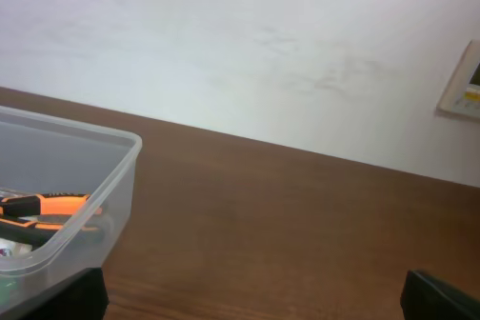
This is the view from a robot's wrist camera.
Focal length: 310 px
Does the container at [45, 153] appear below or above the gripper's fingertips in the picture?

above

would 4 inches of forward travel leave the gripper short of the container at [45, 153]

yes

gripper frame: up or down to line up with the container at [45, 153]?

down

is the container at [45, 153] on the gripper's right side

no

